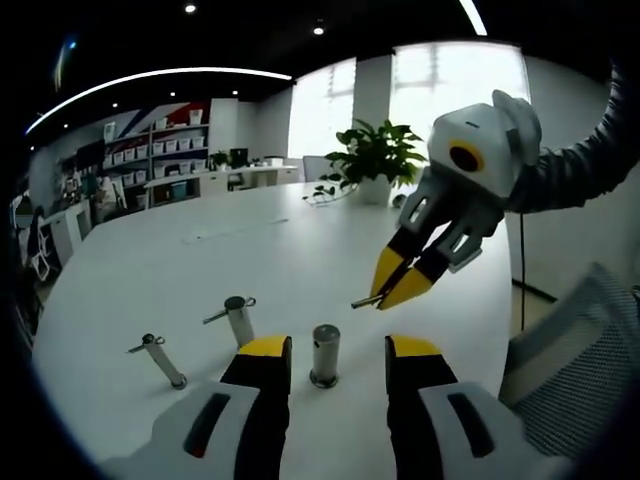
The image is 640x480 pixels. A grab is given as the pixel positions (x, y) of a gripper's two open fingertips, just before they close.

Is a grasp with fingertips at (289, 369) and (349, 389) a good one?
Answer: No

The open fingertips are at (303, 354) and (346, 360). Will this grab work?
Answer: Yes

